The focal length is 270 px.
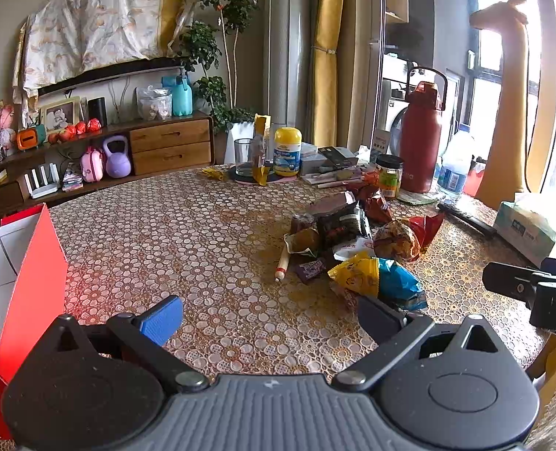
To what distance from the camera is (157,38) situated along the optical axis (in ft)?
4.299

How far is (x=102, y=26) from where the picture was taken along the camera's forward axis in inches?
42.20

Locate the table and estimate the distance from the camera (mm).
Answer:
(186, 222), 442 mm

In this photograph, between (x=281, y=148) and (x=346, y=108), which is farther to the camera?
(x=346, y=108)

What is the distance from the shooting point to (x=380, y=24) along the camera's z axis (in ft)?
3.912

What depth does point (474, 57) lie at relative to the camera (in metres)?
1.706

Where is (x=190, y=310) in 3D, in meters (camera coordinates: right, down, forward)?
(-0.095, 0.093, 0.281)

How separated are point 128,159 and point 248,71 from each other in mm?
956

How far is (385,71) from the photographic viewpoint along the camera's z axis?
1476 mm

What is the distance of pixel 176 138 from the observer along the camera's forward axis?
4.884 ft

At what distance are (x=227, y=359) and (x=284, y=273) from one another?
13.9cm

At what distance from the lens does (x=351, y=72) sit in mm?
1417

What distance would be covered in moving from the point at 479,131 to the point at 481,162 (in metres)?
0.385

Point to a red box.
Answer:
(35,281)

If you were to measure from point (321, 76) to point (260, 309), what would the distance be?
156.9 centimetres

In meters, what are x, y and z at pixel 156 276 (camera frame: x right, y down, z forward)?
(-0.155, 0.065, 0.324)

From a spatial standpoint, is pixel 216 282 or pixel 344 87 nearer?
pixel 216 282

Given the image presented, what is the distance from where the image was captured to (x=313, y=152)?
2.105ft

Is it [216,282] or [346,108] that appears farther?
[346,108]
